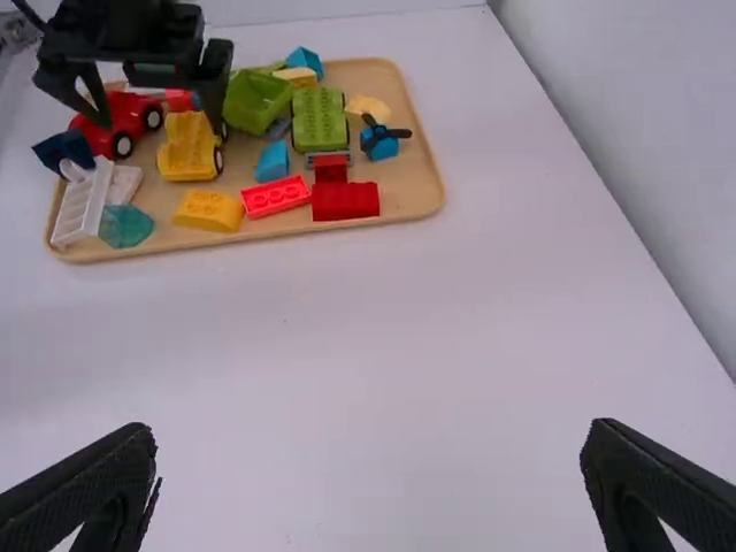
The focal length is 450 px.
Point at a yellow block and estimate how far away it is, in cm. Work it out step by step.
Location: (213, 212)
Opposite edges: (179, 206), (242, 216)
Span in the image = √((242 - 179)² + (216 - 206)²) = 64 px
Real span ≈ 5.7 cm
Distance = focal length × real span / span in the image = 450 × 5.7 / 64 = 40.1 cm
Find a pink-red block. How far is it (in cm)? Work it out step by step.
Location: (277, 196)
Opposite edges: (244, 205), (307, 188)
Span in the image = √((307 - 244)² + (205 - 188)²) = 65 px
Real span ≈ 6.4 cm
Distance = focal length × real span / span in the image = 450 × 6.4 / 65 = 44.3 cm
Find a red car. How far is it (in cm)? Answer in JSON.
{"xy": [136, 114], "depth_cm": 48.1}
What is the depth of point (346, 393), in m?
0.349
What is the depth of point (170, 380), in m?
0.352
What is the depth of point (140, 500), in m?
0.089
